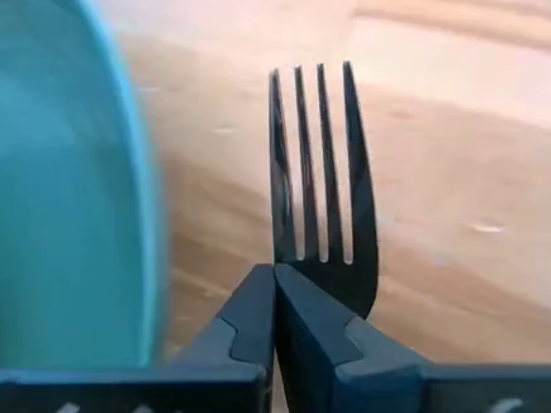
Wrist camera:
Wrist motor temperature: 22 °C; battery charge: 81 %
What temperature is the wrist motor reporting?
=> 22 °C
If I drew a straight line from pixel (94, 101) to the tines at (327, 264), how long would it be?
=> 9.9 cm
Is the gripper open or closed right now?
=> It looks closed.
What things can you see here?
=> I can see a dark fork, part of a teal dish, a wooden surface and the black gripper fingers.
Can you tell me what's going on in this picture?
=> A black gripper is at the handle end of a dark fork's head, above a light wooden surface with a teal dish beside it.
